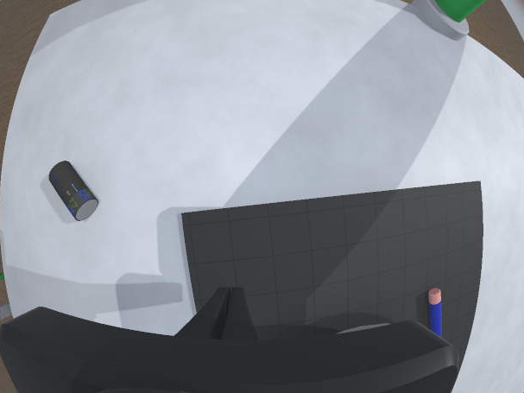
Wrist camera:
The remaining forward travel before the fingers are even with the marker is 0.017 m.
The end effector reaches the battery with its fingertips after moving 0.130 m left, 0.072 m up and 0.006 m forward.
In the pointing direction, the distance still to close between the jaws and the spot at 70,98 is 0.031 m.
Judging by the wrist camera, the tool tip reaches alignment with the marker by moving down.
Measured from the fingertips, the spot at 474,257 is 0.269 m away.
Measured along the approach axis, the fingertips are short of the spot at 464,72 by 0.033 m.
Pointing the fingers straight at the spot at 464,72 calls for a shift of 0.293 m right and 0.237 m up.
